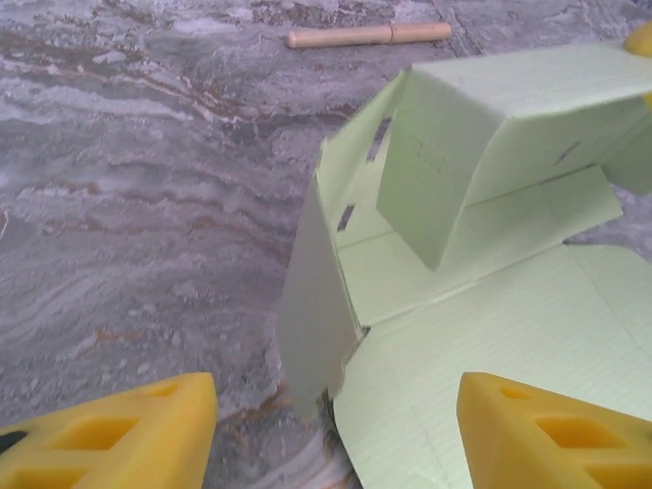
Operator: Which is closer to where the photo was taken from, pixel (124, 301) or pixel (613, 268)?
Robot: Pixel (124, 301)
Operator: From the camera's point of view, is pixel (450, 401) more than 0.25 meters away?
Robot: No
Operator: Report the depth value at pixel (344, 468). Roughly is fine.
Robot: About 0.16 meters
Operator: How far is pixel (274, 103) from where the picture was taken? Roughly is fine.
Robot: About 0.24 meters
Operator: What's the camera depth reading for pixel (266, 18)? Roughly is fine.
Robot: About 0.27 meters
